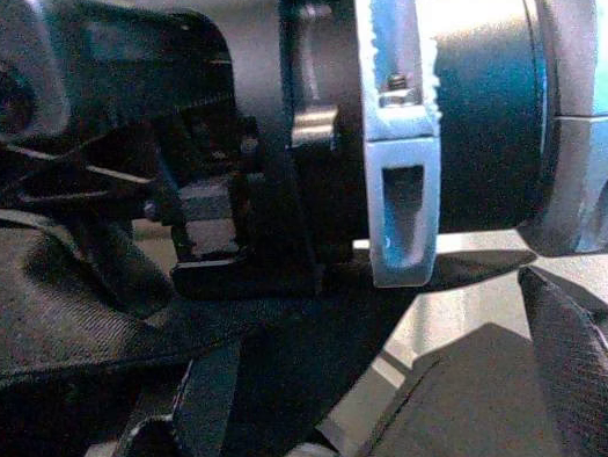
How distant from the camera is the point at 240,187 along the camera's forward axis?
0.078 metres

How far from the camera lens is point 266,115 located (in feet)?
0.234

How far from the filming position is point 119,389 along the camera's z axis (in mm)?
76

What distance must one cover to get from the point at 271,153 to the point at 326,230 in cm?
1.8

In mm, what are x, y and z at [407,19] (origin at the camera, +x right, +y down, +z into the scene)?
(15, -30, 66)

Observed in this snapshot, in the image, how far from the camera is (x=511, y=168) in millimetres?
81

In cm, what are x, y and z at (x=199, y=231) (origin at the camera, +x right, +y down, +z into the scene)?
(-1.8, 0.0, 8.2)

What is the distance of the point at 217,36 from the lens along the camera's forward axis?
7.0cm

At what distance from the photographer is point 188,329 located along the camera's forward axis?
0.277ft

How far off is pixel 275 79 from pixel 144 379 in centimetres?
5.1

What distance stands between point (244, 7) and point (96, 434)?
0.212 ft

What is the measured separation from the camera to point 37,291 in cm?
8.0

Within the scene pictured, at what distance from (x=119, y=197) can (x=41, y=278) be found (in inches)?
0.78

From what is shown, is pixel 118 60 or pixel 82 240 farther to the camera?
pixel 82 240

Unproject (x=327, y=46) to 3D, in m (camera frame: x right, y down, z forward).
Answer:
(0.004, -0.029, 0.075)

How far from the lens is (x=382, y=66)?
69mm

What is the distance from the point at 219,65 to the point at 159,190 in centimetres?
2.2

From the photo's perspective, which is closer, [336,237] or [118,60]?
[118,60]

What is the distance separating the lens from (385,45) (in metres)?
0.068

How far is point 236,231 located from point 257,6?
0.036m

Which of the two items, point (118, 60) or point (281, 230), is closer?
point (118, 60)
